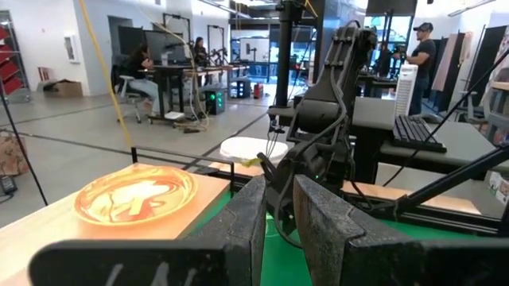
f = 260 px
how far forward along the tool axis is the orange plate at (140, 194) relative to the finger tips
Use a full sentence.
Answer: Looking down the gripper's axis, the fingertips are behind the orange plate at (140, 194) by 0.216 m.
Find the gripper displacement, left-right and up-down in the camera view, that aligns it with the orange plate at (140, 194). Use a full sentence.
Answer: To center the orange plate at (140, 194) on the tool axis, the gripper moves 0.173 m to the left and 0.131 m down.
